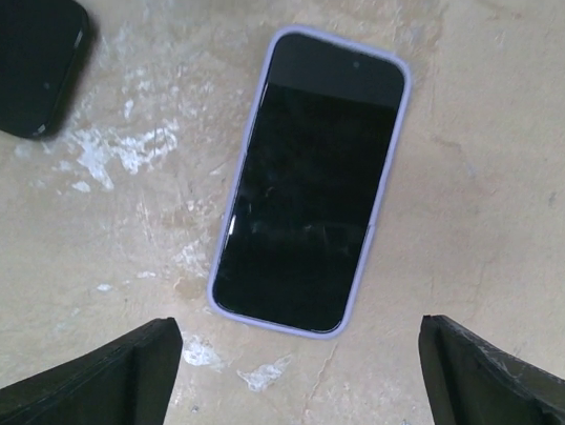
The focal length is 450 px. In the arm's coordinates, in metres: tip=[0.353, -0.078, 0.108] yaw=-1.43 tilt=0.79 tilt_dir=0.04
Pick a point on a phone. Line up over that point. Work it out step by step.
Phone: pixel (335, 84)
Going straight down, the gripper lands at: (291, 290)
Error right in the image ≈ 0.021 m
Error up in the image ≈ 0.104 m
Image right, in the arm's axes = (cos(yaw), sin(yaw)) = (cos(-1.43), sin(-1.43)) = (0.140, -0.990)
Image up, in the arm's axes = (-sin(yaw), cos(yaw)) = (0.990, 0.140)
Move = error right × image right + error up × image up = 0.021 × (0.140, -0.990) + 0.104 × (0.990, 0.140) = (0.106, -0.006) m
New position = tip + move = (0.353, -0.078) + (0.106, -0.006) = (0.459, -0.084) m
Length of the move = √(0.106² + (-0.006)²) = 0.106 m
Lined up before moving (within 0.02 m)? 0.106 ≥ 0.02, so no
